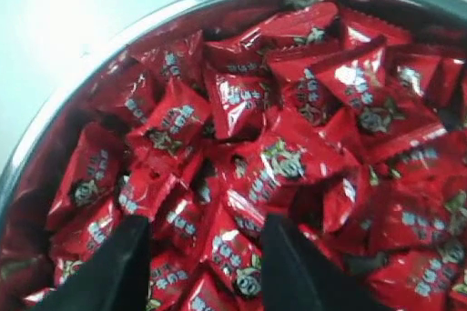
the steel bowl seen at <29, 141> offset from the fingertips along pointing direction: 70mm
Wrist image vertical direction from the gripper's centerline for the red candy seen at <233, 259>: Down
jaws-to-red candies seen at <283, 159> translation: Right 28mm / up 4mm / forward 46mm
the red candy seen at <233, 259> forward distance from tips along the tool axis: 34mm
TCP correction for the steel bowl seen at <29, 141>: Left 72mm / up 1mm
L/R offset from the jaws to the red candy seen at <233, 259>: Right 10mm
